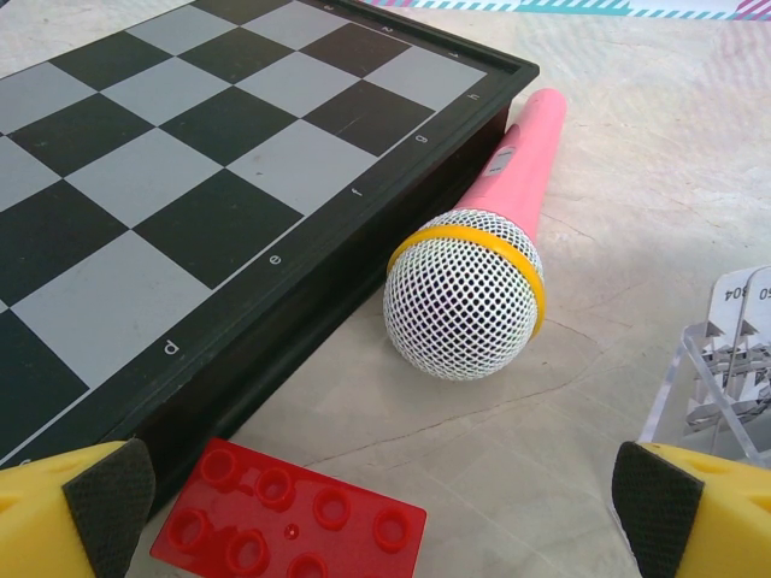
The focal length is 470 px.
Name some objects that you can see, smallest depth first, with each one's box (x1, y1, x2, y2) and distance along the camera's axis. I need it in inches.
- white labeled card: [744, 267, 771, 343]; 4.1 in
- red toy brick: [151, 440, 426, 578]; 4.7 in
- pink microphone: [384, 89, 566, 381]; 5.2 in
- black chessboard: [0, 0, 537, 485]; 6.3 in

